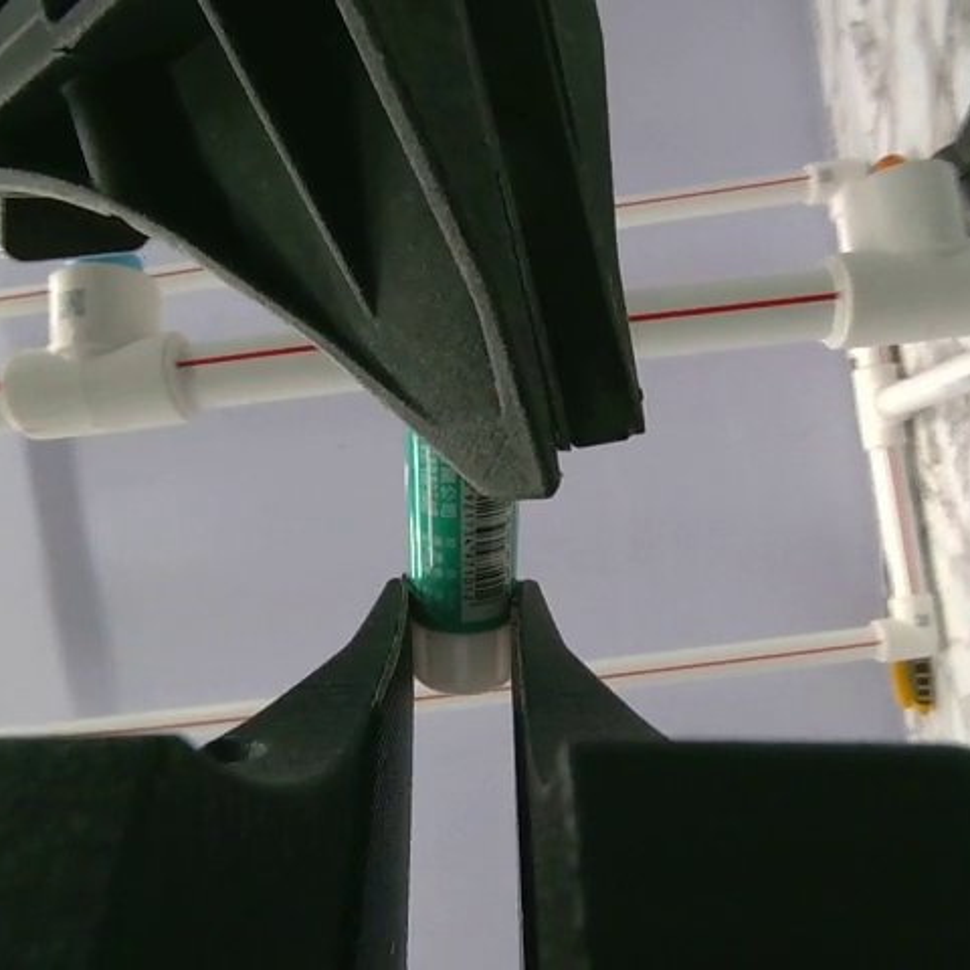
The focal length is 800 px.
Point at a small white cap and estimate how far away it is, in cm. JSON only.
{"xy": [451, 661], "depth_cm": 13.4}
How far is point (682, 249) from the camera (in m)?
0.74
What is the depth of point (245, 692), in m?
0.76
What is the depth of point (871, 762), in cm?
3.4
